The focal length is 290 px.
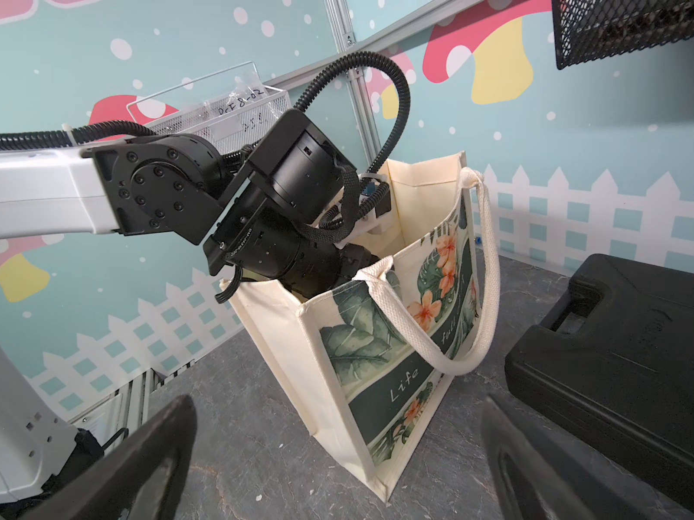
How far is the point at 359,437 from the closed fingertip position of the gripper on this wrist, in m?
0.22

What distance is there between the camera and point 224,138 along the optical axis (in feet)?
1.60

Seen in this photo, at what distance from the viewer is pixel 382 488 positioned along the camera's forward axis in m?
0.33

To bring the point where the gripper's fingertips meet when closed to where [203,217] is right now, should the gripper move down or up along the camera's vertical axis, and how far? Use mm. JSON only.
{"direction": "up", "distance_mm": 77}

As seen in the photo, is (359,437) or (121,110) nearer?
(359,437)

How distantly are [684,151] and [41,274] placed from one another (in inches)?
38.93

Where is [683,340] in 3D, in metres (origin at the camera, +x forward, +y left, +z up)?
(0.302, -0.335, -0.075)

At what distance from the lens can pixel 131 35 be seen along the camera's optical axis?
491mm

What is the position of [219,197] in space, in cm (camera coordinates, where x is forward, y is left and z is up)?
(21.2, 9.5, 4.3)

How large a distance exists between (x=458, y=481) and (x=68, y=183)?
1.418 feet

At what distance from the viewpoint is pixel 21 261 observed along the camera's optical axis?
1.645 ft

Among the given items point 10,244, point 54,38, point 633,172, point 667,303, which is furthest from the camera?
point 10,244

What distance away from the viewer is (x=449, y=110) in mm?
579

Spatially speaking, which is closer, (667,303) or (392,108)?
(667,303)

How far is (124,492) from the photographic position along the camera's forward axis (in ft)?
0.22

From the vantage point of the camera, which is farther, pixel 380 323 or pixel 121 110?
pixel 121 110

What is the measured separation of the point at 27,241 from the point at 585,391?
0.84 metres

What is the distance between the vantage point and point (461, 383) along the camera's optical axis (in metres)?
0.41

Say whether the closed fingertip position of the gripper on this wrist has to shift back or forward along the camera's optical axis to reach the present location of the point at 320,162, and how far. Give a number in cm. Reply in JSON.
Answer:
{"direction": "forward", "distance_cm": 11.7}

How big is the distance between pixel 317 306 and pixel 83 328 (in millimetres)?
634

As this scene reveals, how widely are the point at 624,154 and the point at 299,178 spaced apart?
453mm

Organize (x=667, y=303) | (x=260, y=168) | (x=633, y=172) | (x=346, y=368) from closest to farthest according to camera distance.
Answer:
(x=260, y=168)
(x=346, y=368)
(x=667, y=303)
(x=633, y=172)

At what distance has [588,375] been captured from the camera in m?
0.30

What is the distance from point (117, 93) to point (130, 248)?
0.27m

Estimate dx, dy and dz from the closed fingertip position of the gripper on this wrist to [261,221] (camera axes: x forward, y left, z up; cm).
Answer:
(13.0, 6.5, 7.6)

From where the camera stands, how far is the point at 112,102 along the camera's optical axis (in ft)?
1.65

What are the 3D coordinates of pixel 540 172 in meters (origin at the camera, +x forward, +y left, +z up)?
(0.498, -0.326, 0.138)
